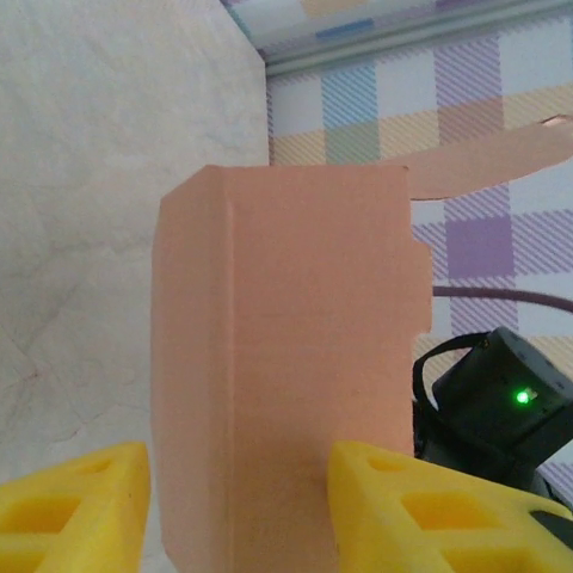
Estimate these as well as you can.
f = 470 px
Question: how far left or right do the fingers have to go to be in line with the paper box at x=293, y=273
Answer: right 12 mm

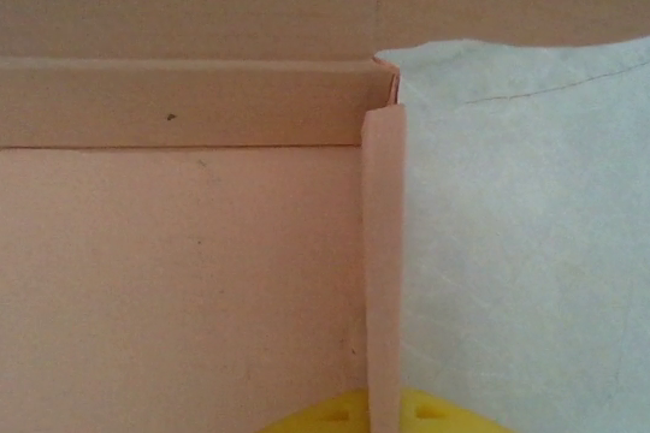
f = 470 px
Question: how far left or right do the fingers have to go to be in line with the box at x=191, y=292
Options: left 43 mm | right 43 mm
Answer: left 43 mm

